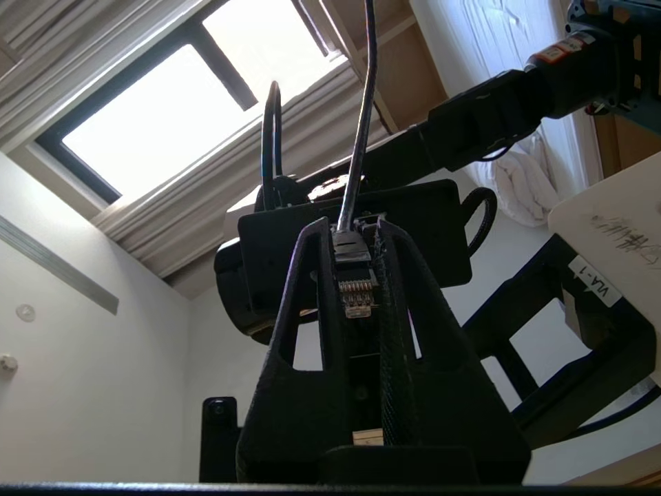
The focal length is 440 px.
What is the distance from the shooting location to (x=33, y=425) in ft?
6.341

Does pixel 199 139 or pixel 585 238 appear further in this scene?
pixel 199 139

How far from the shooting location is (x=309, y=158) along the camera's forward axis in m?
3.107

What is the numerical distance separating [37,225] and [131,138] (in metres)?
0.862

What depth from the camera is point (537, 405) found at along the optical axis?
0.917ft

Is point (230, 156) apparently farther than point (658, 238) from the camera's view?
Yes

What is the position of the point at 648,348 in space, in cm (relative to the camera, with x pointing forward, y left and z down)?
(24.6, -17.4, 5.5)

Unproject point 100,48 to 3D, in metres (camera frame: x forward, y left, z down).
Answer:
(2.513, 1.330, -1.155)

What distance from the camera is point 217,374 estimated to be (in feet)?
9.637

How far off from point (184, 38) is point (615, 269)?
3.031 meters

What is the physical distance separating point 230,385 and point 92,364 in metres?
0.825

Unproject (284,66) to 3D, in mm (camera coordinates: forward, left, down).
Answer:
(2966, 313, -1217)

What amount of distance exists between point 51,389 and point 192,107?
6.316 ft

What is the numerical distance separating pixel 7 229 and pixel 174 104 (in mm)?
1282

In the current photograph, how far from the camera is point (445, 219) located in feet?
0.718

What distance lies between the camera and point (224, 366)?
9.651ft

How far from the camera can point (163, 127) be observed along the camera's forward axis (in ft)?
9.980

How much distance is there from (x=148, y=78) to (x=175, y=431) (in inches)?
89.31

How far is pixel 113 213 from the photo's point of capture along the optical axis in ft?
10.245

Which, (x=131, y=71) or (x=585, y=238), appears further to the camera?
(x=131, y=71)

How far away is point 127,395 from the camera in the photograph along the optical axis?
99.64 inches
